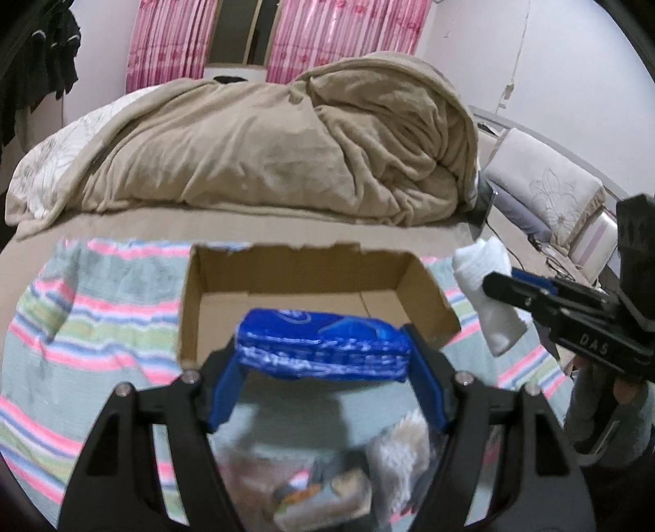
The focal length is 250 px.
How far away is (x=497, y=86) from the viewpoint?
1.24 m

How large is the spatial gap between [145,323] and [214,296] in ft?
0.29

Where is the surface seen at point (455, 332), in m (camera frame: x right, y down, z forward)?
(0.126, 0.066, 0.214)

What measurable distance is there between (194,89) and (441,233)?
0.76 metres

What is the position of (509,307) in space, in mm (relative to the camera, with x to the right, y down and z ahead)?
(137, 32, 148)

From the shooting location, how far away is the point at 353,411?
20.1 centimetres

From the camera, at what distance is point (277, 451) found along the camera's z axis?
0.526 feet

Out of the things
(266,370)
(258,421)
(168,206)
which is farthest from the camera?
(168,206)

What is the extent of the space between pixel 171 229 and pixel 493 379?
0.53 meters

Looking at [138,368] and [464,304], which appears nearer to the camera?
[138,368]

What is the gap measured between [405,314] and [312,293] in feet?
0.40

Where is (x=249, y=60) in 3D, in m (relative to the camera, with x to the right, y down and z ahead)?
(-0.802, -2.158, 1.904)

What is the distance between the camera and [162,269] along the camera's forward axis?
10.17 inches

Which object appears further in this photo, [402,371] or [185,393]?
[402,371]

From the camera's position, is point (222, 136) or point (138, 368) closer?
point (138, 368)

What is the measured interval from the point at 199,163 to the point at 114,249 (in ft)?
0.68

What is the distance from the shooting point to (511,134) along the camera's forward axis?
1.06 m

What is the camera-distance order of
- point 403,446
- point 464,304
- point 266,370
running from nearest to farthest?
point 266,370 → point 403,446 → point 464,304

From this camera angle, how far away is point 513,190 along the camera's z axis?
1041 millimetres

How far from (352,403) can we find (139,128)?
61.5cm

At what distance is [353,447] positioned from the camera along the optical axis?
0.17 m

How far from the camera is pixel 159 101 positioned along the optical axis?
0.39m

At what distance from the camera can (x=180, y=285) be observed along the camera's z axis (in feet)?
0.82
